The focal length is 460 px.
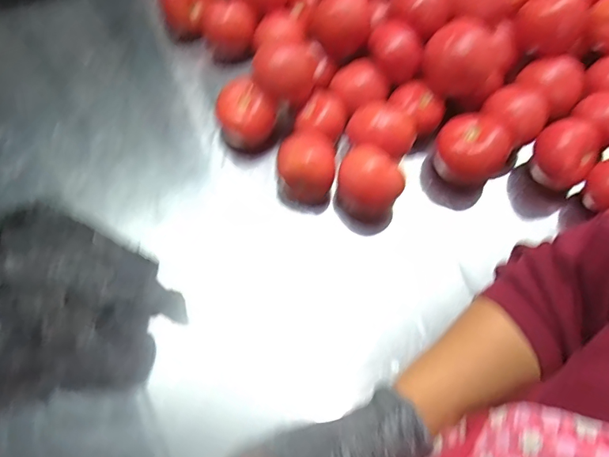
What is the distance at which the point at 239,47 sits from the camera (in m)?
0.596

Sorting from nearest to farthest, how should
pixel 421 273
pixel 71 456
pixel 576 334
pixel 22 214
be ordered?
1. pixel 576 334
2. pixel 71 456
3. pixel 22 214
4. pixel 421 273

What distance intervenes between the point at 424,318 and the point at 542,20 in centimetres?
106.6

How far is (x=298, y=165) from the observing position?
1.601ft

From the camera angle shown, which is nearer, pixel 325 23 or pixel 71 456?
pixel 71 456

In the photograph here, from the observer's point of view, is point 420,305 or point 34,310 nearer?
point 34,310

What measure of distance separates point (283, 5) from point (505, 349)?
470 mm

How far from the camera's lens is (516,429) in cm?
20.5

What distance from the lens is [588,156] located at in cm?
50.7

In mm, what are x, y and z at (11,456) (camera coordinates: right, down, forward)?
(-265, 207, 419)

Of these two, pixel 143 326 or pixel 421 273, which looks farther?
pixel 421 273

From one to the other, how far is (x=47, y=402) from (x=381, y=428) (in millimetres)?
330

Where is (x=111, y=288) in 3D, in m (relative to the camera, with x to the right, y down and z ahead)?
(-0.185, 0.057, 0.445)

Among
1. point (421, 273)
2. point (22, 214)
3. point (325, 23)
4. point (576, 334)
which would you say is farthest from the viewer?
point (421, 273)

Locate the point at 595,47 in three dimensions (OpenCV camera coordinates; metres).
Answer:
(0.342, -0.213, 0.544)

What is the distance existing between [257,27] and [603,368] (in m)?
0.530

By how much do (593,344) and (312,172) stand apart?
0.321m

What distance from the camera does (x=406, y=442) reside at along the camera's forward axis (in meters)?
0.293

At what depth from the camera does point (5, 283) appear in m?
0.435

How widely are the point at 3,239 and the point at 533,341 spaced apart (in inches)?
19.10

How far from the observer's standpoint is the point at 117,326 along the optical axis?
439mm

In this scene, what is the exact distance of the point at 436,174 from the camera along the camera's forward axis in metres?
0.529

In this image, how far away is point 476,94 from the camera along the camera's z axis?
1.752 feet
